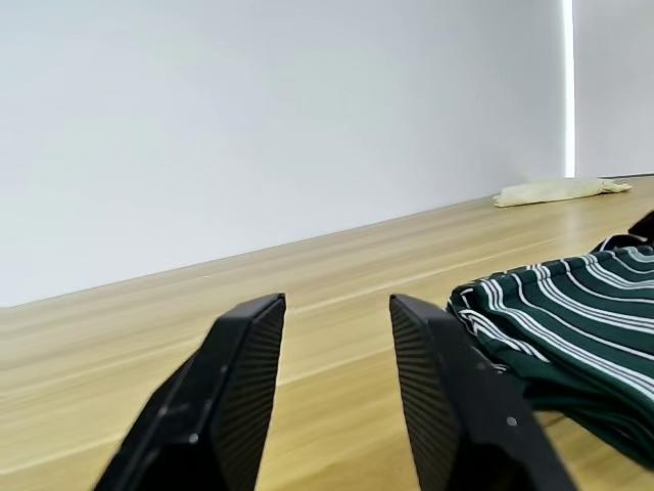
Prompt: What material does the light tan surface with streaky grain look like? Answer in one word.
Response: Wood

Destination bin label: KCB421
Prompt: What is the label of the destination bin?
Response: The destination bin is labelled KCB421.

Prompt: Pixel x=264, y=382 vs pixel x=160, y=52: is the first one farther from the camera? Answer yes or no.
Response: no

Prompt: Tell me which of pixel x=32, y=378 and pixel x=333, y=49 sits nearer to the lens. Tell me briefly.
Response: Pixel x=32, y=378, by the look of it.

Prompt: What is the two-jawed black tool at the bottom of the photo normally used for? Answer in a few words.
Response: Grasping and holding objects

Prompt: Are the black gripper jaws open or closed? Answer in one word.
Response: Open

